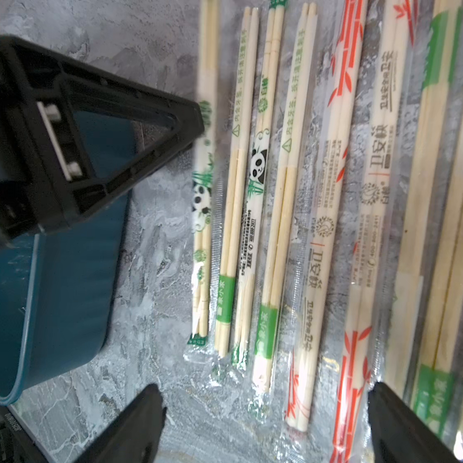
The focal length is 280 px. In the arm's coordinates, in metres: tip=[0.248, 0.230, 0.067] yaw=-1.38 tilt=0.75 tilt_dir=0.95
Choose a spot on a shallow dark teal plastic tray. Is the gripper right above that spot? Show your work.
Shallow dark teal plastic tray: at (38, 289)
Spot straight below the gripper: (329, 353)
Offset right in the image ~ -0.174 m
Offset up in the image ~ 0.026 m
Image right, in the arm's axes = (cos(yaw), sin(yaw)) = (cos(-1.38), sin(-1.38)) = (0.190, -0.982)
Image up, in the arm's axes = (-sin(yaw), cos(yaw)) = (0.982, 0.190)
Move = offset right * image right + offset up * image up = -0.174 * (0.190, -0.982) + 0.026 * (0.982, 0.190) = (-0.008, 0.176) m
Target = tip + move = (0.248, 0.230) + (-0.008, 0.176) = (0.240, 0.406) m
Distance to move = sqrt((-0.008)**2 + 0.176**2) = 0.176 m
Lined up (within 0.02 m)? 0.176 >= 0.02, so no
